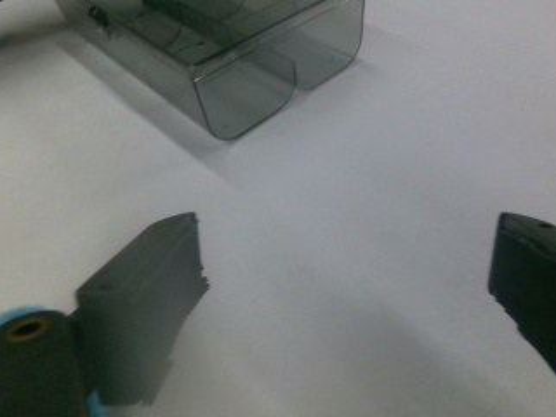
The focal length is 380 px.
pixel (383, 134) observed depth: 20 centimetres.
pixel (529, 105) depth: 20 centimetres.
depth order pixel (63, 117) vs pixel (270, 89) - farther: Pixel (63, 117).
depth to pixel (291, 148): 20 centimetres.
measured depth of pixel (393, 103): 22 centimetres.
